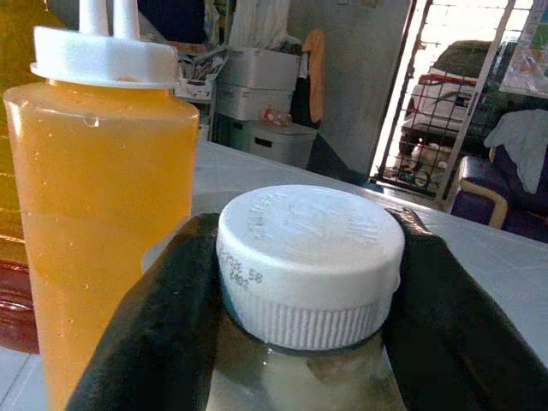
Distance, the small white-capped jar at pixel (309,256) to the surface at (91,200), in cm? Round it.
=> 7
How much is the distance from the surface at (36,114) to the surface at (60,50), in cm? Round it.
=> 2
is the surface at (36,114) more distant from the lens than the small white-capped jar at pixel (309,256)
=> Yes.
